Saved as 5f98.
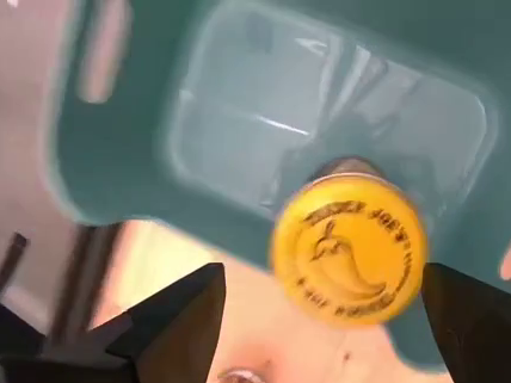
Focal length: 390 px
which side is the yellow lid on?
right
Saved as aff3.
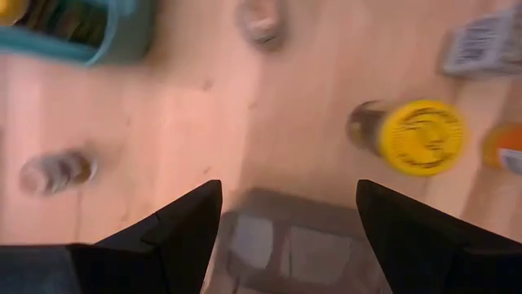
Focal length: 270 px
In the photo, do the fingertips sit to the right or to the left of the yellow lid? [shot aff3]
left
